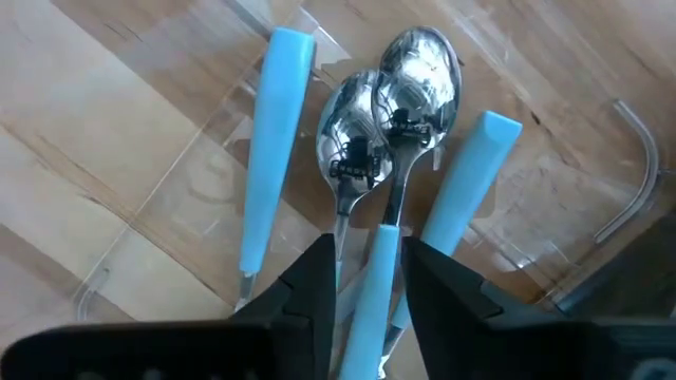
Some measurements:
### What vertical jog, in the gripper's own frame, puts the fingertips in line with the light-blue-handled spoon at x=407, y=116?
0.038 m up

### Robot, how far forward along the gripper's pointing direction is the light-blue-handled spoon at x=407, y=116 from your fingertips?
0.020 m

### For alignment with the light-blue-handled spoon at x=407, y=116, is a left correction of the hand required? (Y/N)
N

